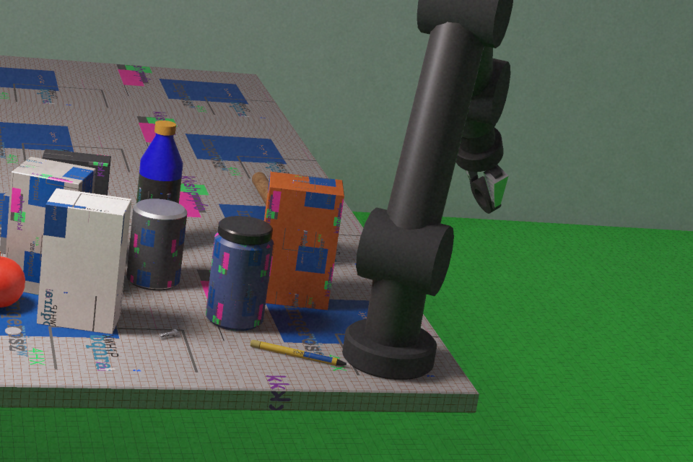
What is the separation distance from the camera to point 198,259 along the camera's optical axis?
2188 millimetres

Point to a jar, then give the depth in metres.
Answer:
(240, 273), 1.934 metres

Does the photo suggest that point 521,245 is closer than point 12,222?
No

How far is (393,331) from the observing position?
1896 mm

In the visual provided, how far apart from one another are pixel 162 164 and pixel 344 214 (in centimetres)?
42.2

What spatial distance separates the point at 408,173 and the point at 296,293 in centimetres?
29.4

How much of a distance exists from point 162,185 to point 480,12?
568 mm

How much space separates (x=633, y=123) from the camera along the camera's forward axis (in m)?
5.23

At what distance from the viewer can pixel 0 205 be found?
2.28 meters

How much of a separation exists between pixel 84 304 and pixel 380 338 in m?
0.38

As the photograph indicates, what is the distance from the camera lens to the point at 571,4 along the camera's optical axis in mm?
5018

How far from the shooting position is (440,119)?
6.087 feet

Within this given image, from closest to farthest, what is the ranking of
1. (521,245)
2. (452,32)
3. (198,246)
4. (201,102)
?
(452,32), (198,246), (201,102), (521,245)

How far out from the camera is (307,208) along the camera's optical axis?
2023mm

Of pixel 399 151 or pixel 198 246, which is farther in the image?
pixel 399 151

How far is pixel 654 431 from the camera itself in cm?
382.9

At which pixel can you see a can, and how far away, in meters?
[157, 244], 2.029 meters

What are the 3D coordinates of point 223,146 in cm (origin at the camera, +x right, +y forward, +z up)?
(-22.4, 272.3, 15.3)

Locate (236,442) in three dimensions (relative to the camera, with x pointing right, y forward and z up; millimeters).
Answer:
(-254, 3461, -489)
